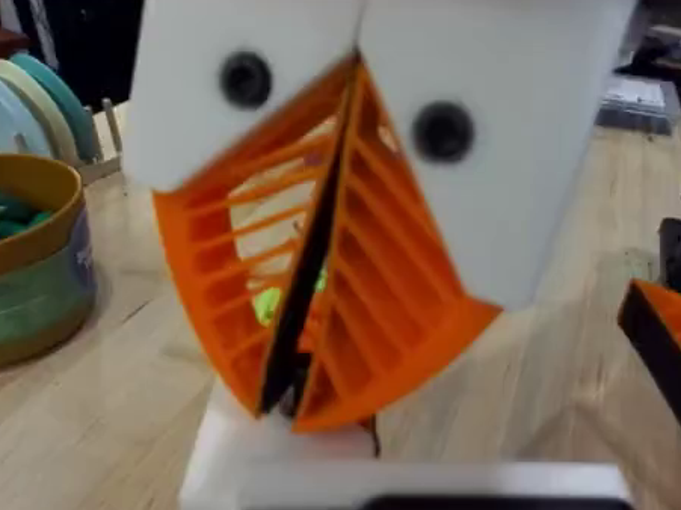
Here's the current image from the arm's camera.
Prompt: Width of the small dark screw at [246, 74] please. In millimeters, please. Just the number.
Response: 11

Prompt: What's the camera's distance to the small dark screw at [246, 74] (millimeters)? Just the number.
Response: 116

